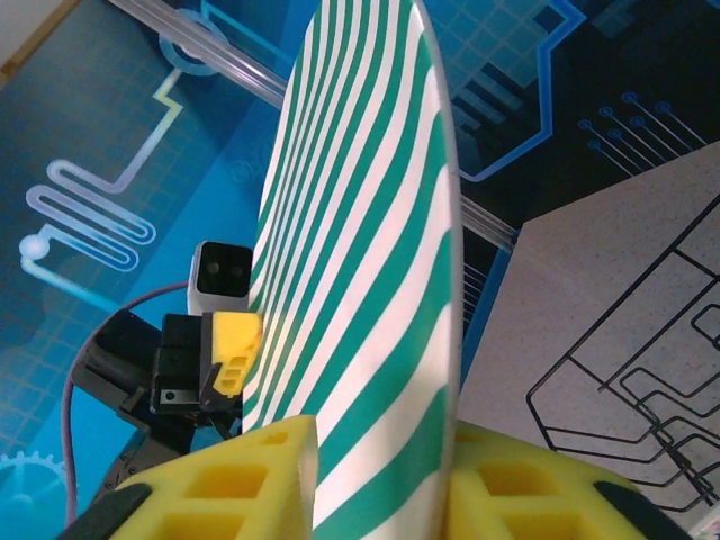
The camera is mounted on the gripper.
Pixel x=186, y=23 is it farther from camera than pixel x=609, y=460?
Options: No | Yes
Yes
Estimate depth: pixel x=323, y=106.
Options: 7.6in | 4.0in
7.6in
How far into the scene is pixel x=574, y=369, counting from the camera?
Options: 23.2in | 44.1in | 83.7in | 159.0in
23.2in
How far is pixel x=370, y=312 from where the picture was taken?
Options: 10.8in | 7.1in | 3.1in | 4.7in
4.7in
What's the distance to pixel x=653, y=61 from the camera position?
Options: 7.8in | 12.7in | 20.6in
20.6in
Pixel x=596, y=275 is how far from the camera?
Options: 6.0in | 25.4in | 12.4in | 52.2in
25.4in
